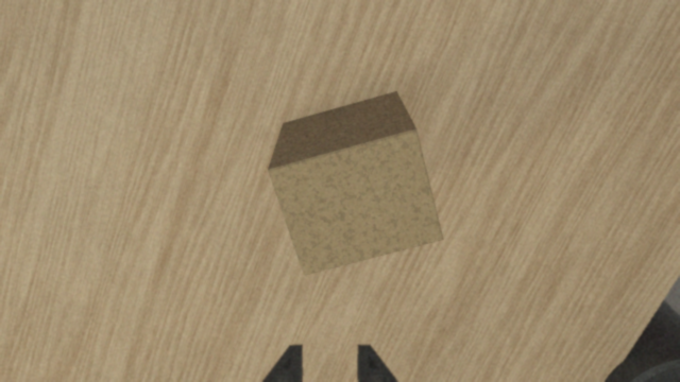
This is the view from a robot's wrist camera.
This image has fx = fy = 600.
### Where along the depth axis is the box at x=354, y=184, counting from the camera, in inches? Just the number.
9.9

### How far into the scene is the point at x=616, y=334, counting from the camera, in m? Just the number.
0.375

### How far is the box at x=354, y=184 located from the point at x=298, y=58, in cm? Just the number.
9.6

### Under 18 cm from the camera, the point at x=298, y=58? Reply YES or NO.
NO

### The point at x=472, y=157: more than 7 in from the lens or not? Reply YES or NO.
YES

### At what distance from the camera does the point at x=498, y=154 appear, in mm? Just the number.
333

